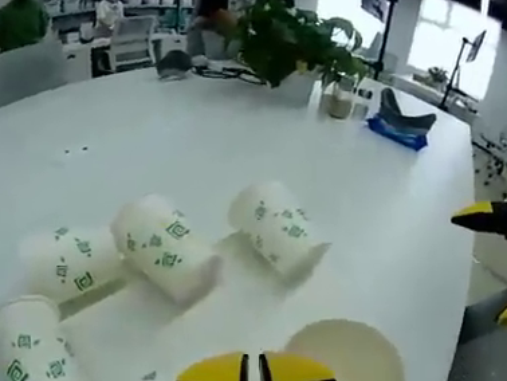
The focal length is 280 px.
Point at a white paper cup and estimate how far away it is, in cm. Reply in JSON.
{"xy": [266, 212], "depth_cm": 25.6}
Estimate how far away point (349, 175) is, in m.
0.462
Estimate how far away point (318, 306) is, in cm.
25.3
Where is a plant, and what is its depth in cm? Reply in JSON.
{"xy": [285, 39], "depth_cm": 56.2}
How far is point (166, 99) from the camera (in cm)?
65.3
